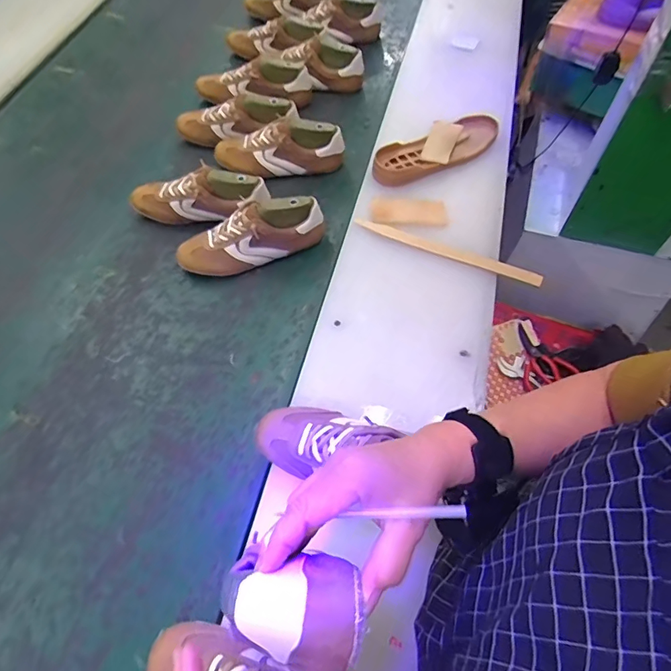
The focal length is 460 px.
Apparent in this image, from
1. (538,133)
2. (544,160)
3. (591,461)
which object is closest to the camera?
(591,461)

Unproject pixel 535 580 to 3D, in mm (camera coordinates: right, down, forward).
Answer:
(108, 133, 250)

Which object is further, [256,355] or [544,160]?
[544,160]

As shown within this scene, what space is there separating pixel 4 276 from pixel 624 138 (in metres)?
1.02

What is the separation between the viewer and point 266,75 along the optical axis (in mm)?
988

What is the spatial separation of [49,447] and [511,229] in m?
0.85

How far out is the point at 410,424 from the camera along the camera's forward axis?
0.59 meters

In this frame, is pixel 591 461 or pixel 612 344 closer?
pixel 591 461

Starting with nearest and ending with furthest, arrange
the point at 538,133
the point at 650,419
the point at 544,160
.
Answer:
1. the point at 650,419
2. the point at 544,160
3. the point at 538,133

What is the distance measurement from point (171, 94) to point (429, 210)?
27.86 inches

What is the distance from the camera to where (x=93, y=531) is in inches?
22.80

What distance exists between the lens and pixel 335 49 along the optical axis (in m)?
1.02

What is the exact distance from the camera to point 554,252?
0.88 metres

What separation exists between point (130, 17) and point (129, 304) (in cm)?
99.8

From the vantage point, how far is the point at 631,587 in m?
0.21

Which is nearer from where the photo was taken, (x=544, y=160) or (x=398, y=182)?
(x=398, y=182)

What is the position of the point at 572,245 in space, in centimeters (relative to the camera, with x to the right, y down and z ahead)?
(45.3, -17.2, 87.9)

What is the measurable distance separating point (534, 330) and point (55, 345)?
897 mm

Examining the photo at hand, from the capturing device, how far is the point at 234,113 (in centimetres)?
91.8

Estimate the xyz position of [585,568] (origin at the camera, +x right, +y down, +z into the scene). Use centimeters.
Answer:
(12.4, 11.5, 22.8)

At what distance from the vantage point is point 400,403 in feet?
1.97

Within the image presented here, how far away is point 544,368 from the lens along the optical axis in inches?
35.72

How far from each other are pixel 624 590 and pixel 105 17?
1618 mm
